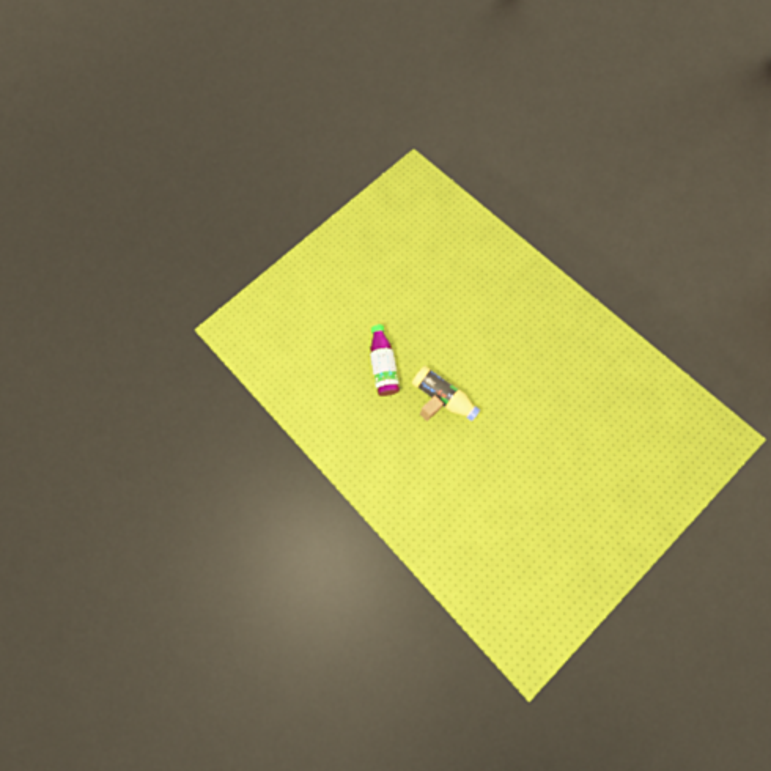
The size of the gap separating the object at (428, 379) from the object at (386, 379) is 3.0cm.
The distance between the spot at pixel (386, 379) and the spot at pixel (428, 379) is 9.3cm.
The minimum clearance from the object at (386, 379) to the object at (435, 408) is 6.5cm.
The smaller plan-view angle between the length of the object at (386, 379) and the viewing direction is 13 deg.
